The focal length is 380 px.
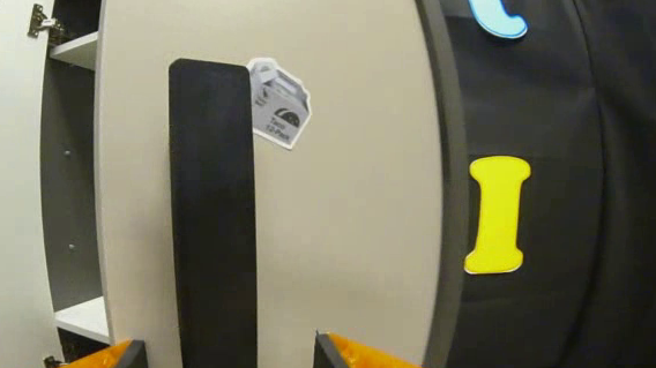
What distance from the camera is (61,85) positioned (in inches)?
16.36

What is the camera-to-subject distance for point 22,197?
0.35 m

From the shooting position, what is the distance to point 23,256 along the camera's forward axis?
0.34 m

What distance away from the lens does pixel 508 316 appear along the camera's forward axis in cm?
83.3

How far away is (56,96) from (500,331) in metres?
1.12

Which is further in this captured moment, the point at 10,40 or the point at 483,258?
the point at 483,258

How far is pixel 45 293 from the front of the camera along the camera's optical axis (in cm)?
37.3

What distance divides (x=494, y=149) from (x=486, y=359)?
0.61 m

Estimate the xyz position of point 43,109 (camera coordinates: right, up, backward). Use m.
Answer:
(-0.378, 0.120, -0.382)

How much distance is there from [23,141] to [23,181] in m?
0.06

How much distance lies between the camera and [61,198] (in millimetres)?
419

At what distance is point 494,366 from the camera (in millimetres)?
834

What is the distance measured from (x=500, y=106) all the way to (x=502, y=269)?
1.453 ft

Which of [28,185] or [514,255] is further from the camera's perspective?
[514,255]

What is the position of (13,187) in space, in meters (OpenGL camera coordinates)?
(-0.381, -0.006, -0.332)

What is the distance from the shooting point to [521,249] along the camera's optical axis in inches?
32.75

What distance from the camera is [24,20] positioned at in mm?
327

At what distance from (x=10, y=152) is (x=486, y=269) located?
3.224 feet

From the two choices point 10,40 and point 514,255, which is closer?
point 10,40

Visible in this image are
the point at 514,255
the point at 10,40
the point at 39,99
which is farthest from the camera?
the point at 514,255

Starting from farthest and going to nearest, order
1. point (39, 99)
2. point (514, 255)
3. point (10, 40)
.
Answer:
point (514, 255)
point (39, 99)
point (10, 40)

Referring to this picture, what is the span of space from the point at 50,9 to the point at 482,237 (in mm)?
1008

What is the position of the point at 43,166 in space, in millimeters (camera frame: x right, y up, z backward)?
(-376, 27, -386)
